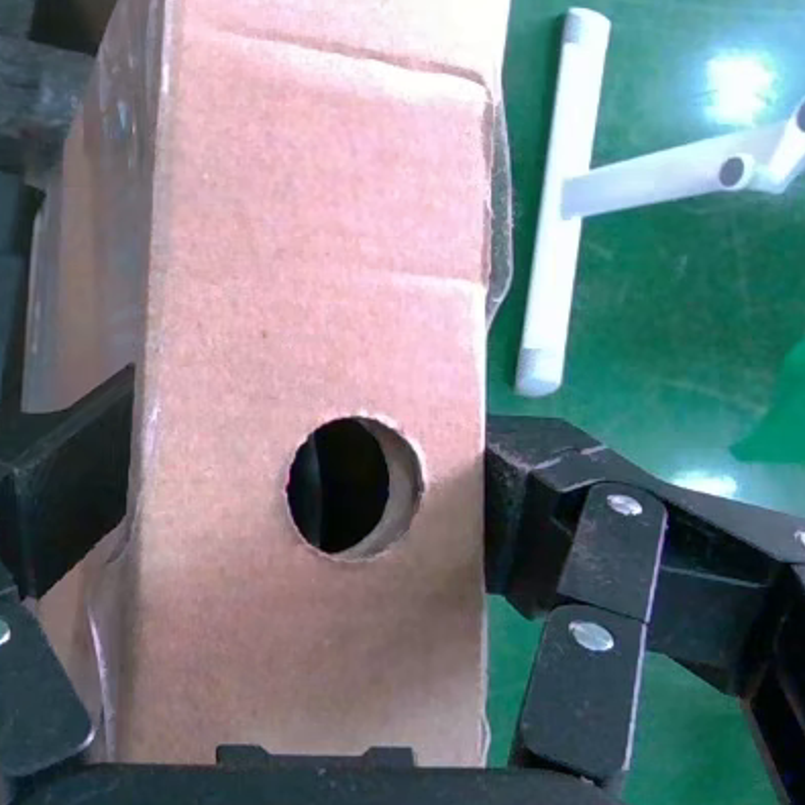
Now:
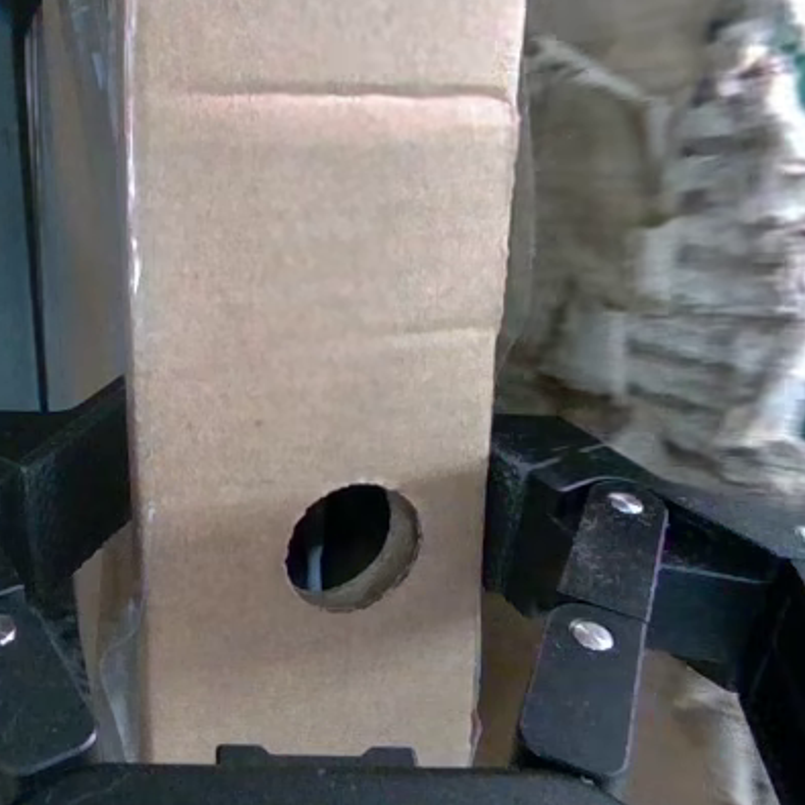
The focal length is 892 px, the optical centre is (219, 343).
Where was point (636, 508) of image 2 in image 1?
on the gripper
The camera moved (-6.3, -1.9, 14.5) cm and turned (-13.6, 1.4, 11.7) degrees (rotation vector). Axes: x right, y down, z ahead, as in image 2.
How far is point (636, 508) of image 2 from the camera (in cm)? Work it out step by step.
Same point in image 1: it moves with the camera, so can't triangulate
Depth by eye ~ 10.9 cm
